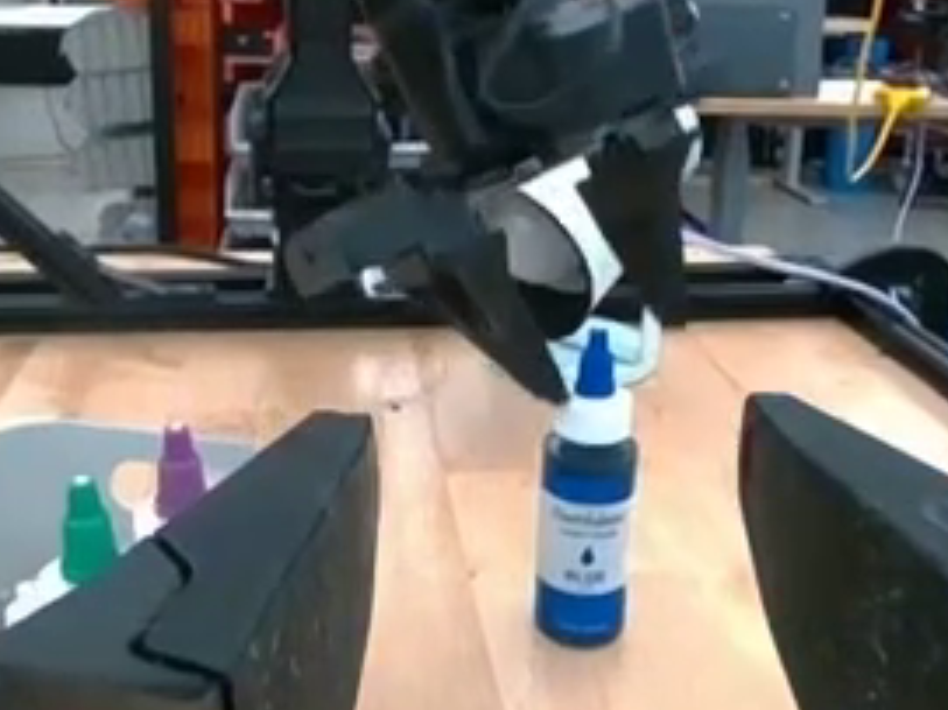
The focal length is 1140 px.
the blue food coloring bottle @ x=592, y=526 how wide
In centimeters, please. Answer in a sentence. To fit around the blue food coloring bottle @ x=592, y=526, the fingers should spread 3 centimeters.
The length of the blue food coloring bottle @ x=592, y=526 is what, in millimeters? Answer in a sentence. Measured end to end, the blue food coloring bottle @ x=592, y=526 is approximately 117 millimeters.
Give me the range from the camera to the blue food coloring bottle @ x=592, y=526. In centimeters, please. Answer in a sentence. In camera coordinates, the blue food coloring bottle @ x=592, y=526 has a depth of 39 centimeters.
